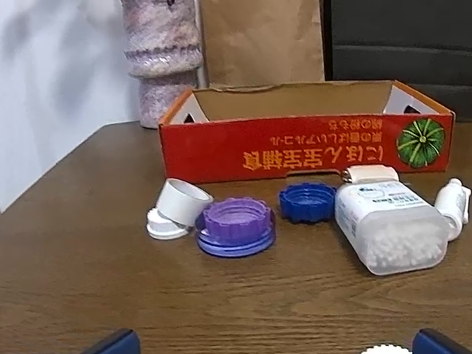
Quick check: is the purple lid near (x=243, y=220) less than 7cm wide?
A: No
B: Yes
B: Yes

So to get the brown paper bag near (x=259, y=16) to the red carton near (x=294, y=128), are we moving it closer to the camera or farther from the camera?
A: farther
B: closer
B: closer

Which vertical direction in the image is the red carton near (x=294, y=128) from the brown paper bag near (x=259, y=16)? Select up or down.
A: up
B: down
B: down

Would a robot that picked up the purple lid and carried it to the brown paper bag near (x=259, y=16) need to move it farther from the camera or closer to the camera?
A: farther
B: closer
A: farther

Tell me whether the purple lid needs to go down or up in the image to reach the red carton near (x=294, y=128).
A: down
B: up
B: up

